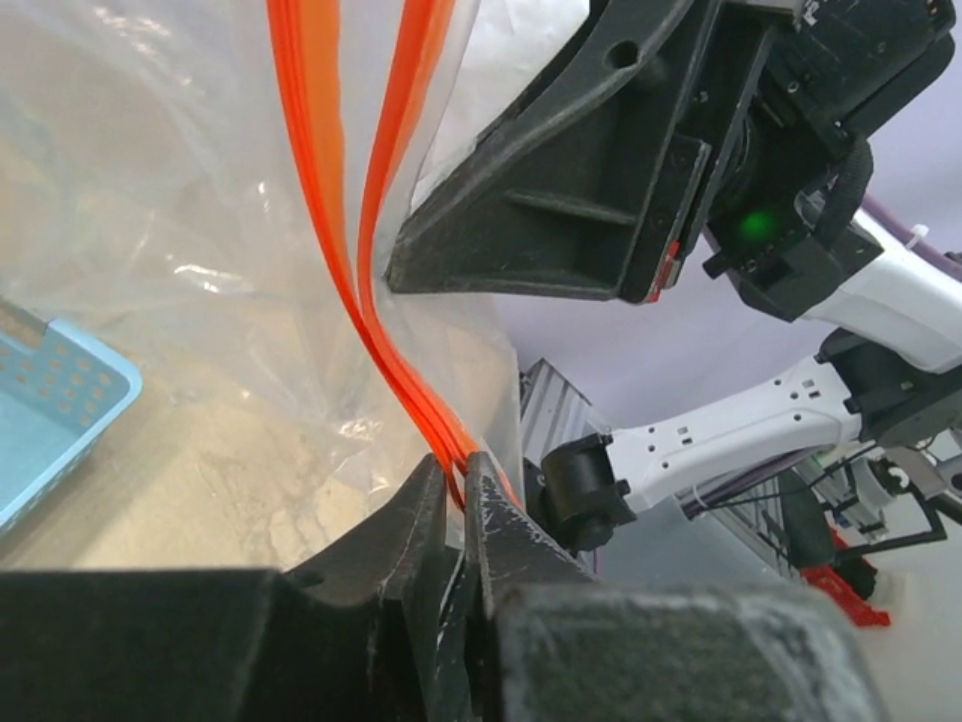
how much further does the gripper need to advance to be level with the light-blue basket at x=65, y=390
Looks like 159 millimeters.
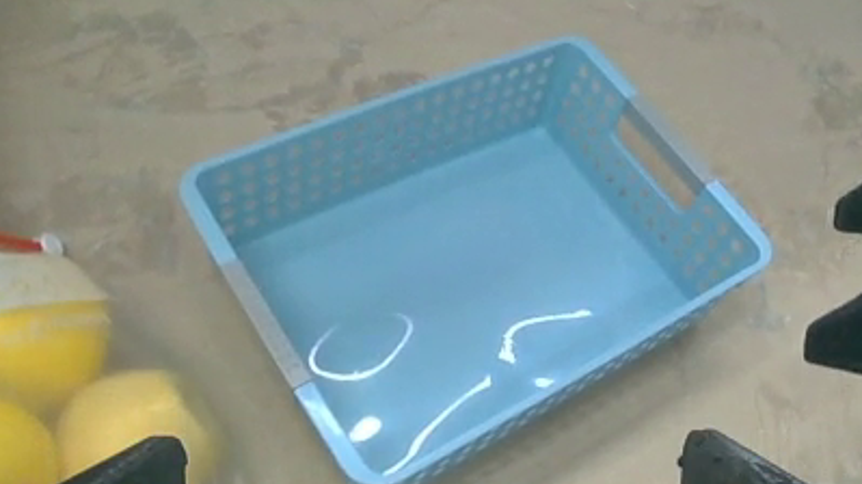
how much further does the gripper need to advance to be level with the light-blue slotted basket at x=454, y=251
Looks like 325 millimeters.
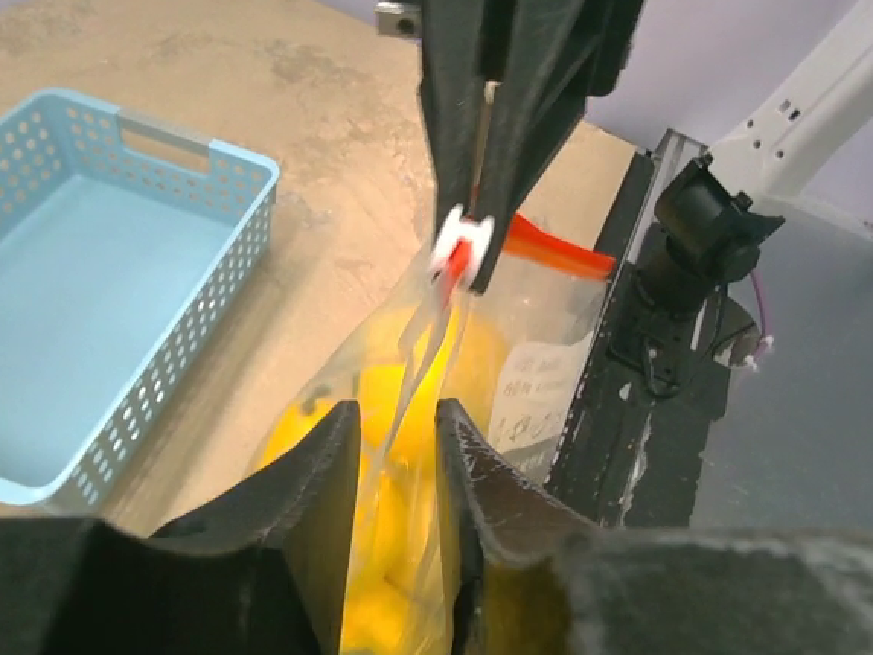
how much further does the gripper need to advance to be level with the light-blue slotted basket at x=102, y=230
Looks like 305 millimeters.
